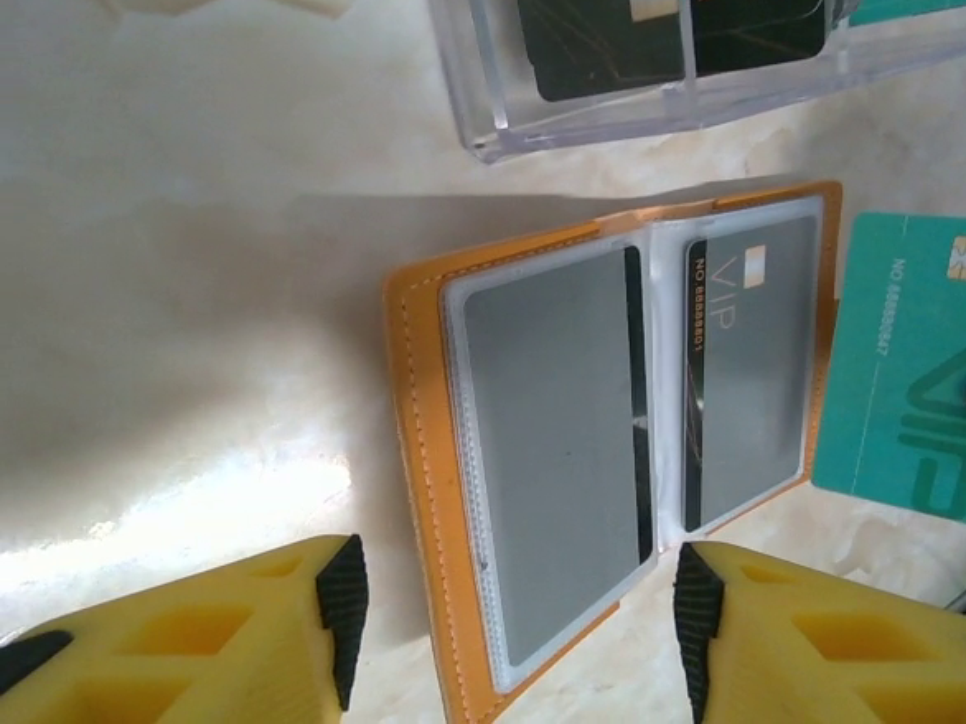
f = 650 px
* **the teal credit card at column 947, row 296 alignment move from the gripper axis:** 11.0 cm to the right, 0.8 cm up
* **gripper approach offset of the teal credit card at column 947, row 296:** 8.6 cm
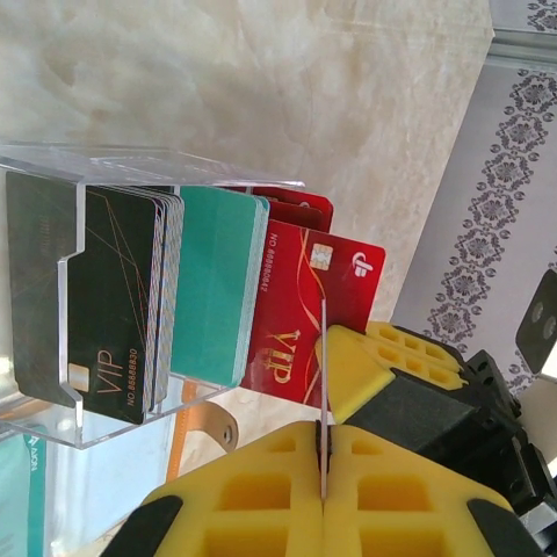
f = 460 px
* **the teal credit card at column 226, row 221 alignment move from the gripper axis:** 3.8 cm to the left, 1.5 cm up
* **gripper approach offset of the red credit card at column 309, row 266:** 11.4 cm
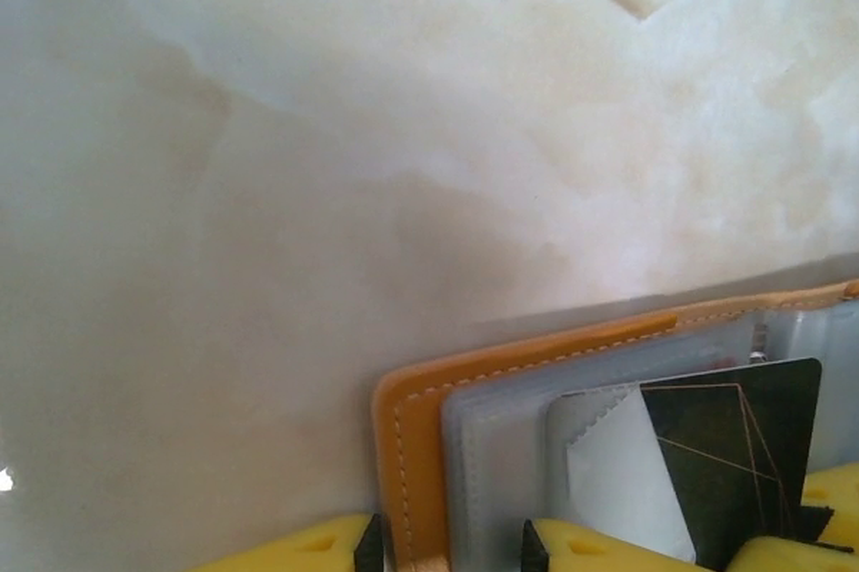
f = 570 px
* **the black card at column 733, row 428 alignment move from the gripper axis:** 5.1 cm to the right, 1.3 cm up
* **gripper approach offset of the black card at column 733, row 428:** 1.5 cm
